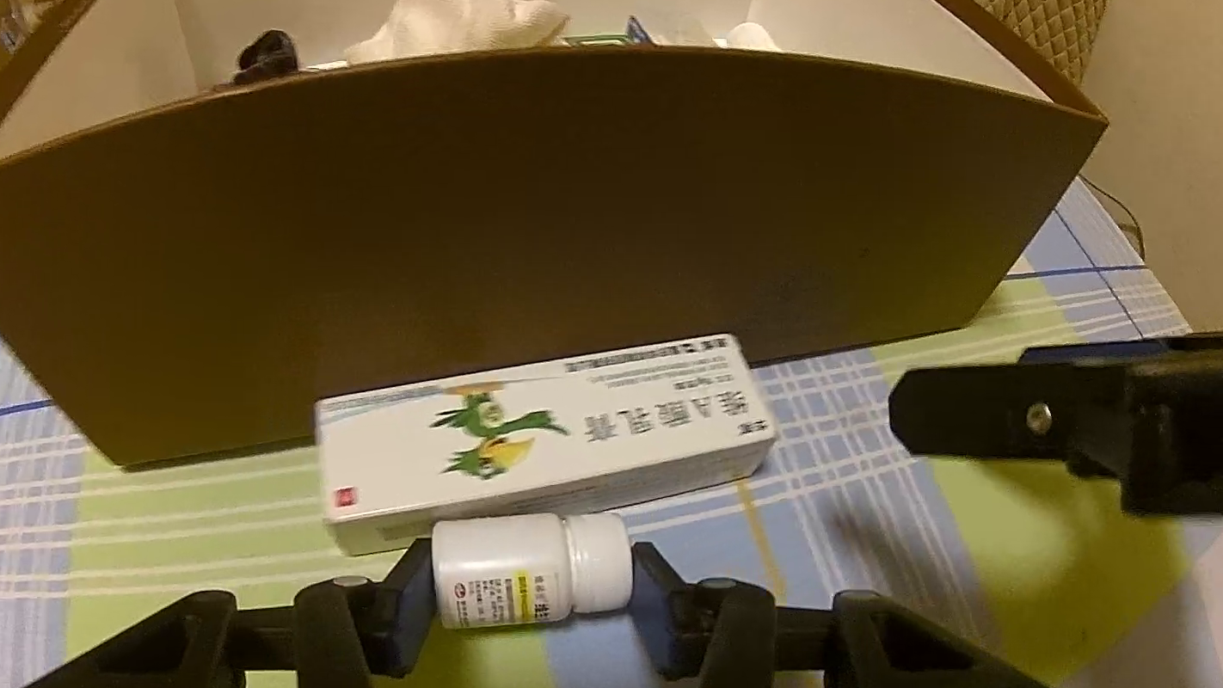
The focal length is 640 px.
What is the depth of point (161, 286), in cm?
12.4
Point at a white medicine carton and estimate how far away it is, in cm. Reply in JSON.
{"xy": [543, 433], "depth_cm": 17.0}
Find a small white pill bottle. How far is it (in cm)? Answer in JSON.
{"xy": [531, 571], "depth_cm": 14.1}
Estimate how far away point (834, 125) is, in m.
0.129
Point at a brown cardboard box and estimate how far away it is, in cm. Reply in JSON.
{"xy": [466, 222], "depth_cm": 13.4}
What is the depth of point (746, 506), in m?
0.189
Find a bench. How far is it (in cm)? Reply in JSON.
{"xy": [38, 541], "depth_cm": 16.5}
